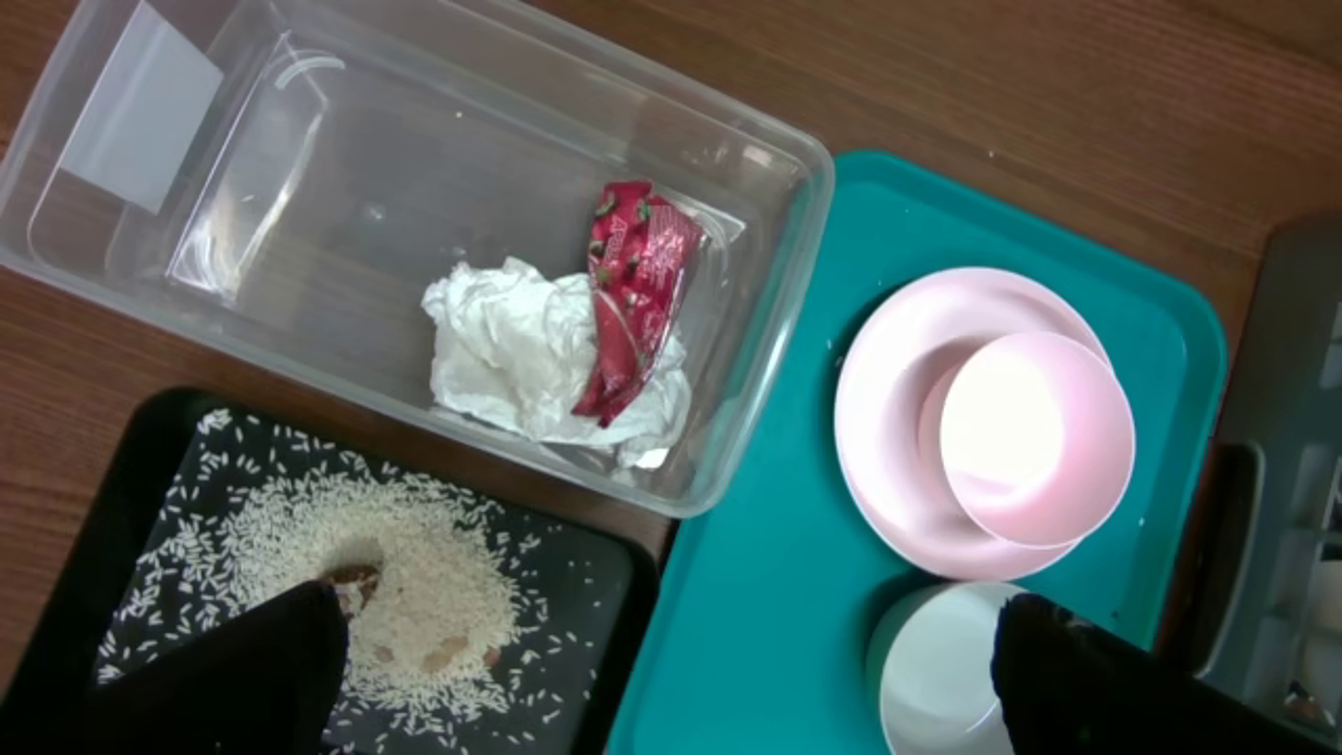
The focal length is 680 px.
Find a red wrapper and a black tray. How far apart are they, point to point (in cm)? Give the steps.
Red wrapper: at (644, 233), depth: about 35.9 cm
Black tray: at (160, 449), depth: about 35.3 cm
Gap in the image plane: about 27.8 cm
Depth gap = 35.9 - 35.3 = 0.6 cm
Straight-line distance = sqrt(gap in the image plane^2 + depth gap^2) = sqrt(27.8^2 + 0.6^2) = 27.8 cm
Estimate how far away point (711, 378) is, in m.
0.393
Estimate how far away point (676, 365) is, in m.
0.372
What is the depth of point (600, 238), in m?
0.369
